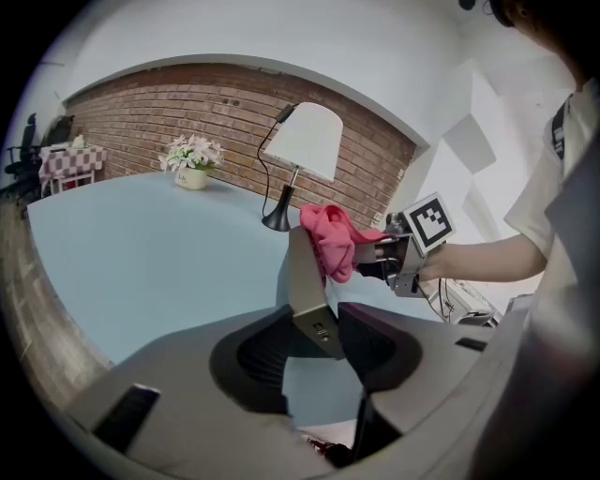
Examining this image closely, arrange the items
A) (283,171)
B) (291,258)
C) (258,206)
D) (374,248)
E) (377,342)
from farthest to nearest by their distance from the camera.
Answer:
(283,171) > (258,206) > (374,248) > (291,258) > (377,342)

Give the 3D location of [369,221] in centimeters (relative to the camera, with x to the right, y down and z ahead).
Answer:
(40.0, -9.5, 84.3)

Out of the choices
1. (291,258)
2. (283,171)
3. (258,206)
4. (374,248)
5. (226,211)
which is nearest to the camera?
(291,258)

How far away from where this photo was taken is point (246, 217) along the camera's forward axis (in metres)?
0.41

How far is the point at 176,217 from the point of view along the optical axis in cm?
26.1

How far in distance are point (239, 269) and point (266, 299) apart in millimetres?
73

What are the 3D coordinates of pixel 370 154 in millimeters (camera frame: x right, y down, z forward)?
(360, -463, 685)

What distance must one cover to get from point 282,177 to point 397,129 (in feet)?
2.42

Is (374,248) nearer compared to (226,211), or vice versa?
(374,248)

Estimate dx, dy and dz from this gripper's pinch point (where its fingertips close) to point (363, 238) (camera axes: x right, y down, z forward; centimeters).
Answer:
(7.4, -5.1, 8.6)

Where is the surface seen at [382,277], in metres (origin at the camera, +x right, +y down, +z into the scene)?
(0.140, 0.075, 0.234)

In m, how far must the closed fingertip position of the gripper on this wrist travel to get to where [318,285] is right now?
0.01

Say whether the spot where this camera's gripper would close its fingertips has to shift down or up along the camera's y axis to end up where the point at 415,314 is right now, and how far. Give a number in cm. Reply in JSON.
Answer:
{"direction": "down", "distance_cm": 14.6}

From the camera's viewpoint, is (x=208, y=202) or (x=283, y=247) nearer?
(x=283, y=247)

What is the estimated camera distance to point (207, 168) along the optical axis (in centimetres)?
44.0

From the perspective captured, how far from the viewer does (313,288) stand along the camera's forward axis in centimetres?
11.6

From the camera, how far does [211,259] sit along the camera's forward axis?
21.6 centimetres

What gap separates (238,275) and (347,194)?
0.72 m

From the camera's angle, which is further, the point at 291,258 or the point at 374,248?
the point at 374,248

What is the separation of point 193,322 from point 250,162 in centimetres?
75.5

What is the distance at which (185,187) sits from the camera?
41.4cm

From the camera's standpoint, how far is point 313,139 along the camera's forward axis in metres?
0.29

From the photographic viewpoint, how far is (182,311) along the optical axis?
12.3cm

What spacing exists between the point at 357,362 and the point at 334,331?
0.111 ft

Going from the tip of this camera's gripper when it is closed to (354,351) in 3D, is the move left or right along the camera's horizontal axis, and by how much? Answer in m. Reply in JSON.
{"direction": "right", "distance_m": 0.029}

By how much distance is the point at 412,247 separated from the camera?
15.9cm

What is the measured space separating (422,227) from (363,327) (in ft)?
0.51
